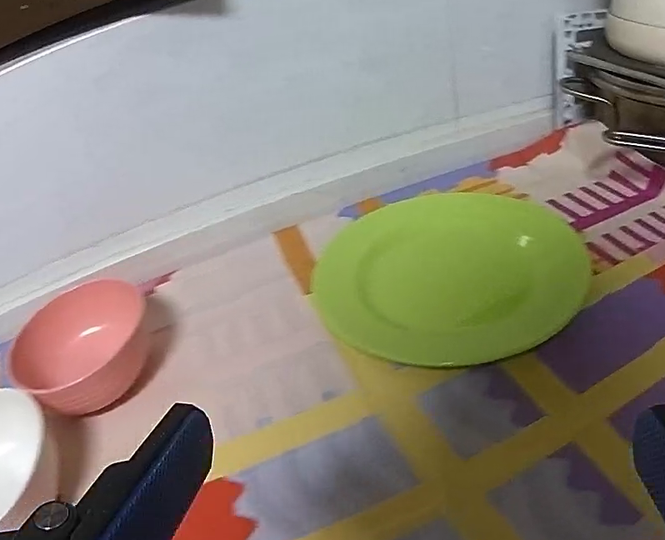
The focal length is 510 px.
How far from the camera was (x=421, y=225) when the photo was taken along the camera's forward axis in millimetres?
458

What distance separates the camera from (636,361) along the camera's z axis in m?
0.295

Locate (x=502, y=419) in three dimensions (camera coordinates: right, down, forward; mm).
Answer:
(100, 92, 289)

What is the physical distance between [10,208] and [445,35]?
45.7cm

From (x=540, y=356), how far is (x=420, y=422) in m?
0.095

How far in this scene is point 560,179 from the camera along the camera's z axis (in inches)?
19.83

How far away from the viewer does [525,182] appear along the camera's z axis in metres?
0.508

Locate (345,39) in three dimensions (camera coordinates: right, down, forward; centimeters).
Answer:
(0.6, -21.4, 44.6)

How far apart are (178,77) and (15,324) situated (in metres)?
0.285

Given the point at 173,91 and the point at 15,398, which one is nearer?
the point at 15,398

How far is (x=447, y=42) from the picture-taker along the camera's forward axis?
1.583 feet

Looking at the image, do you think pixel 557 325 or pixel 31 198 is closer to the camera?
pixel 557 325

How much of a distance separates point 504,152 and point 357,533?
1.475 ft

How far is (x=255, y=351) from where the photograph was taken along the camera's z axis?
38.4 centimetres

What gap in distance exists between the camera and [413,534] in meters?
0.241

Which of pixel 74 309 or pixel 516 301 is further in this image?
pixel 74 309

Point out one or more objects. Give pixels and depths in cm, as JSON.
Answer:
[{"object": "green plate", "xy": [452, 280], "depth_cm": 39.9}, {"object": "patterned mat", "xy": [346, 530], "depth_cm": 25.2}, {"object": "pink bowl", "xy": [83, 347], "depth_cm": 39.8}]

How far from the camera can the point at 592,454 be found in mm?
251
